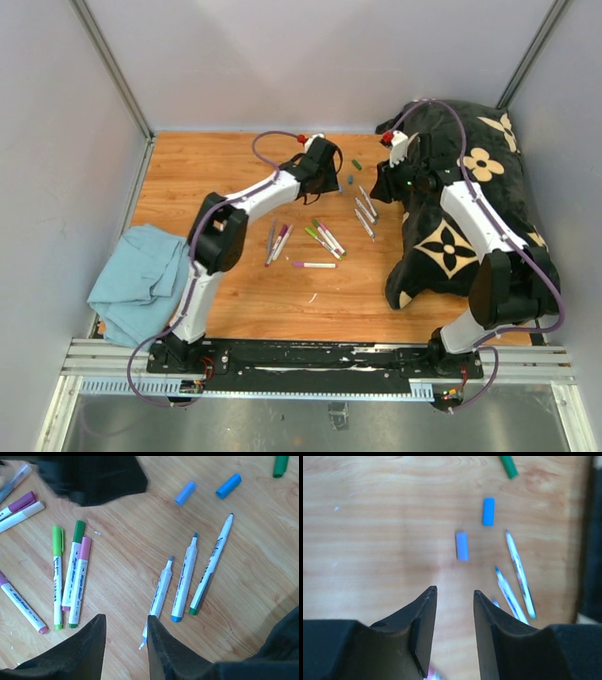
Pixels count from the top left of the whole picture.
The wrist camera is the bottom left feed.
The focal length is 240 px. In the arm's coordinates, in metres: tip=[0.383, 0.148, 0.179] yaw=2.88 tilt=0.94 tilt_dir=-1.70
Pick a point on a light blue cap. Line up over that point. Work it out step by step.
Light blue cap: pixel (185, 493)
Spot straight below the gripper: (154, 612)
Error right in the picture ≈ 0.041 m
Error up in the picture ≈ 0.146 m
Picture right, in the arm's axes = (cos(yaw), sin(yaw)) = (cos(2.88), sin(2.88)) = (-0.966, 0.259)
Picture up, in the arm's axes = (-sin(yaw), cos(yaw)) = (-0.259, -0.966)
Move = error right × picture right + error up × picture up = 0.041 × (-0.966, 0.259) + 0.146 × (-0.259, -0.966) = (-0.077, -0.130) m
Goal = tip + move = (0.383, 0.148) + (-0.077, -0.130) = (0.306, 0.018) m
Distance to move = √((-0.077)² + (-0.130)²) = 0.151 m
Already lined up (within 0.02 m)? 0.151 ≥ 0.02, so no
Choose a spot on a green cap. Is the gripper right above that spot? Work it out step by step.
Green cap: pixel (281, 458)
Spot straight below the gripper: (154, 612)
Error right in the picture ≈ 0.149 m
Error up in the picture ≈ 0.178 m
Picture right, in the arm's axes = (cos(yaw), sin(yaw)) = (cos(2.88), sin(2.88)) = (-0.966, 0.259)
Picture up, in the arm's axes = (-sin(yaw), cos(yaw)) = (-0.259, -0.966)
Move = error right × picture right + error up × picture up = 0.149 × (-0.966, 0.259) + 0.178 × (-0.259, -0.966) = (-0.190, -0.133) m
Goal = tip + move = (0.383, 0.148) + (-0.190, -0.133) = (0.193, 0.015) m
Distance to move = √((-0.190)² + (-0.133)²) = 0.232 m
Lined up (within 0.02 m)? 0.232 ≥ 0.02, so no
